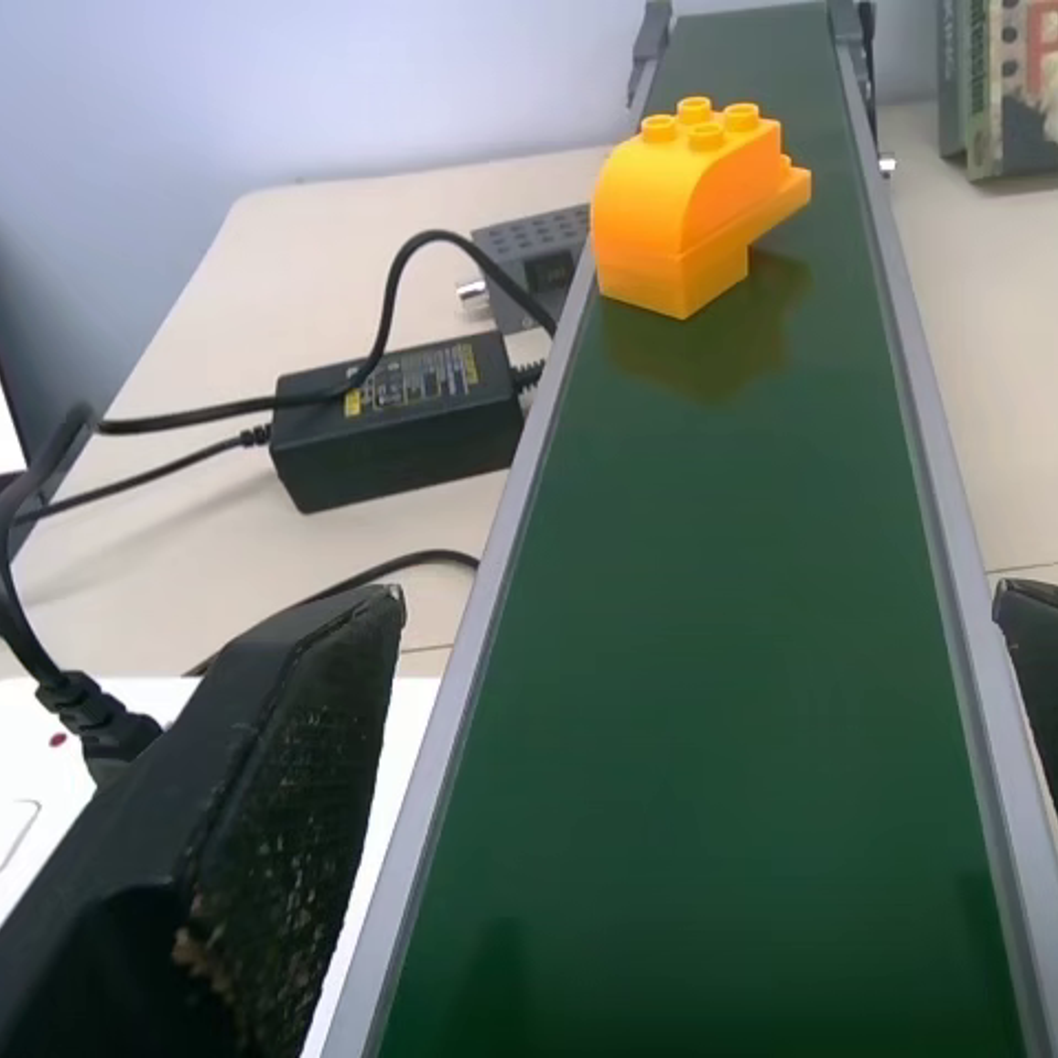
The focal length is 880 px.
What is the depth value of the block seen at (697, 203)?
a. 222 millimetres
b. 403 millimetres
a
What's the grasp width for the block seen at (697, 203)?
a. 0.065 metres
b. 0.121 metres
a
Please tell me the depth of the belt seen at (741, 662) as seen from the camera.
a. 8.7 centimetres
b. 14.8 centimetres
b
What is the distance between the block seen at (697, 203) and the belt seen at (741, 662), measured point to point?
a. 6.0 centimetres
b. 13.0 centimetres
b
